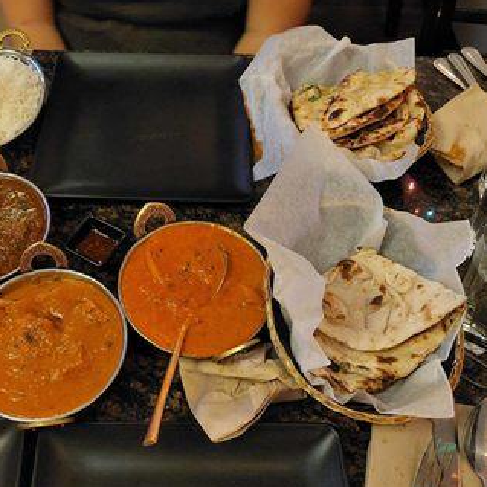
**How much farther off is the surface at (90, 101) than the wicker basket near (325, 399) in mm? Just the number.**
294

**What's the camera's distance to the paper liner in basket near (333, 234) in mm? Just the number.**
835

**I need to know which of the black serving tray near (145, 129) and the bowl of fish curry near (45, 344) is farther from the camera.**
black serving tray

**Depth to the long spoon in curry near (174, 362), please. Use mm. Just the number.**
771

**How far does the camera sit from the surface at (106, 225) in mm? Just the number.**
894

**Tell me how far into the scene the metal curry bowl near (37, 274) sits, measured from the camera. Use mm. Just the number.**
837

